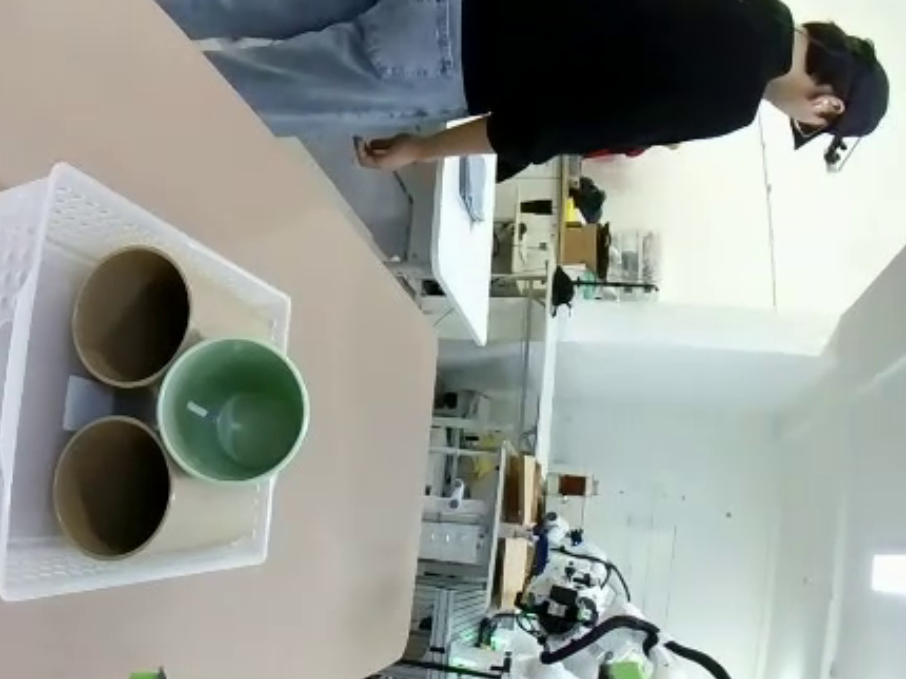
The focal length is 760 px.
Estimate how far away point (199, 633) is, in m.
0.639
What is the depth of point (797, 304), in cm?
390.1
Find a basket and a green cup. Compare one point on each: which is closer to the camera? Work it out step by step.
Basket: at (15, 386), depth ≈ 33.0 cm
Green cup: at (230, 397), depth ≈ 46.3 cm
Comparison: 33.0 < 46.3
Closer to the camera: basket
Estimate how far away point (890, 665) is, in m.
2.817
